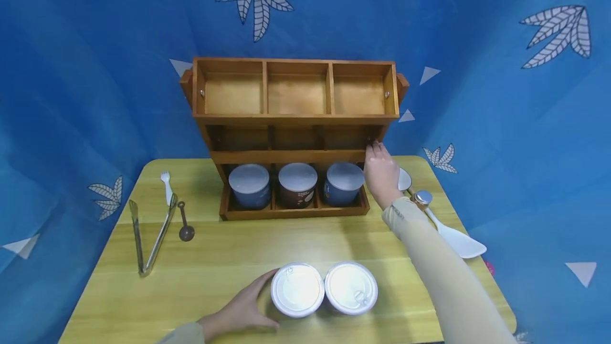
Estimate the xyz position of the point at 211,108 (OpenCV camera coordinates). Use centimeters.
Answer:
(-18.9, -14.5, 47.5)

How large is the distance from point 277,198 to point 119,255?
1.411ft

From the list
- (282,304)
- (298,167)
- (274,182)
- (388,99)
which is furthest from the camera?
(274,182)

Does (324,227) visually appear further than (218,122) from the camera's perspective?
Yes

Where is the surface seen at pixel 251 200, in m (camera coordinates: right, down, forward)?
(-0.142, 0.086, 0.636)

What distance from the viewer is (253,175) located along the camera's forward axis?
24.36 inches

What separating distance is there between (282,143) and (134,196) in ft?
1.612

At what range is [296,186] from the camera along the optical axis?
2.032 ft

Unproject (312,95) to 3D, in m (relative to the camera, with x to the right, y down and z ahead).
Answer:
(0.020, -0.182, 0.497)

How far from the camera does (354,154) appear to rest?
570 mm

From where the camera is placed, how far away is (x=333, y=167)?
0.654m

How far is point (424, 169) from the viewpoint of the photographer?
0.852 metres

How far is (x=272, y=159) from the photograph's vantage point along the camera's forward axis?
54.0 centimetres

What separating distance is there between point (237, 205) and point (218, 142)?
8.12 inches

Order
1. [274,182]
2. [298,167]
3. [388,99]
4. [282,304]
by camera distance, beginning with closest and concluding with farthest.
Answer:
[282,304]
[388,99]
[298,167]
[274,182]

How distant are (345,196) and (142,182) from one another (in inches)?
25.04

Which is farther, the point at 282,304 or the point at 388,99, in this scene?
the point at 388,99

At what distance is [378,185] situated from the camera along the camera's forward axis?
46.9cm

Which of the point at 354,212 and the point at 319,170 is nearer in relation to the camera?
the point at 354,212

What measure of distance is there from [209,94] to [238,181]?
24.5cm

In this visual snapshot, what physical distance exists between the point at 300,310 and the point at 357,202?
355mm

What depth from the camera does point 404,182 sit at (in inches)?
28.44

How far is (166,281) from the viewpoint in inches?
21.54
